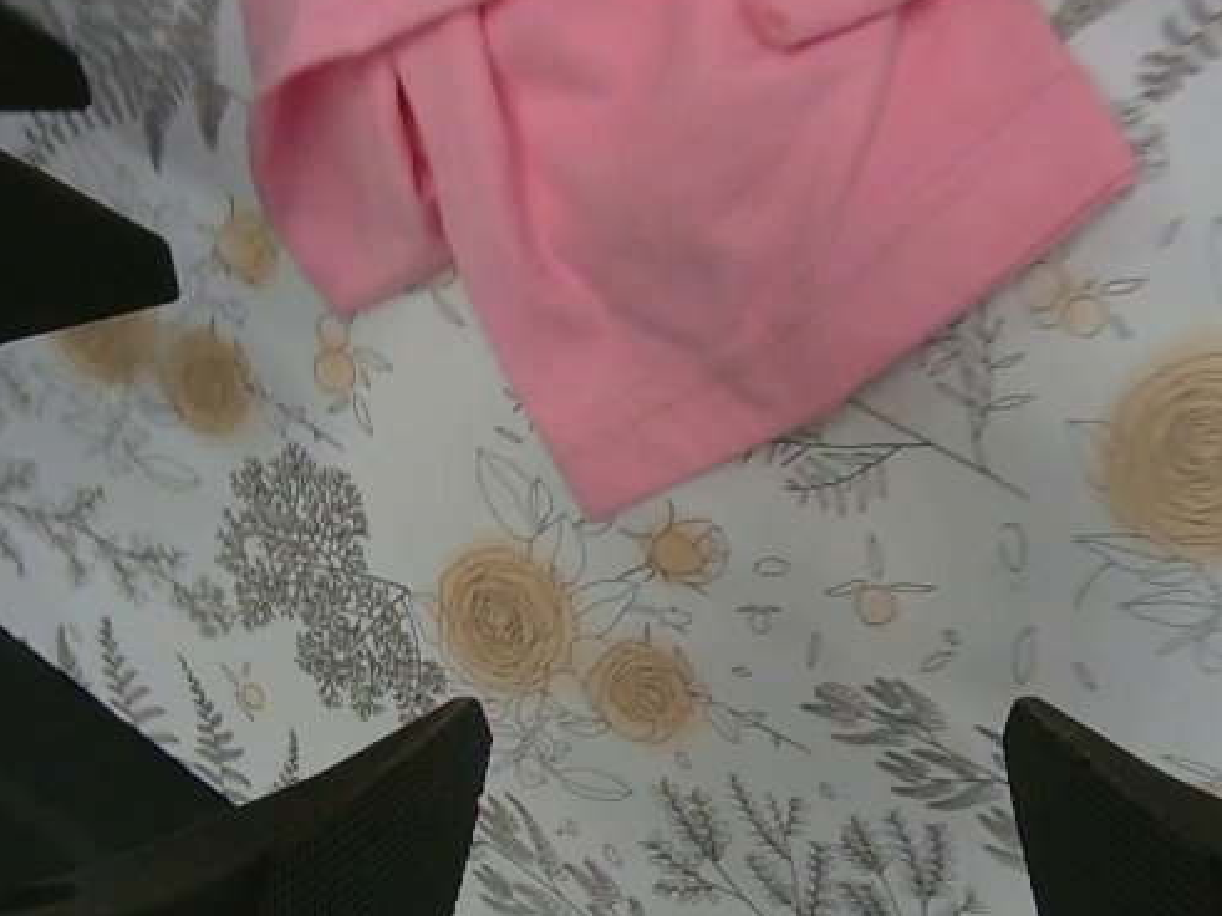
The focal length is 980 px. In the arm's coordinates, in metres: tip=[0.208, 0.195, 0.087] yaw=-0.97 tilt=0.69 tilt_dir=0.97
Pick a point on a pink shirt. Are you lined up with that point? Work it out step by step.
Pink shirt: at (710, 197)
Spot straight below the gripper: (851, 594)
Gap right in the picture ≈ -0.024 m
Gap up in the picture ≈ 0.083 m
Picture right, in the arm's axes = (cos(yaw), sin(yaw)) = (cos(-0.97), sin(-0.97)) = (0.565, -0.825)
Picture up, in the arm's axes = (-sin(yaw), cos(yaw)) = (0.825, 0.565)
Move = gap right · picture right + gap up · picture up = -0.024 · (0.565, -0.825) + 0.083 · (0.825, 0.565) = (0.055, 0.067) m
Target = tip + move = (0.208, 0.195) + (0.055, 0.067) = (0.263, 0.262) m
Distance to move = √(0.055² + 0.067²) = 0.087 m
Lined up (within 0.02 m)? 0.087 ≥ 0.02, so no
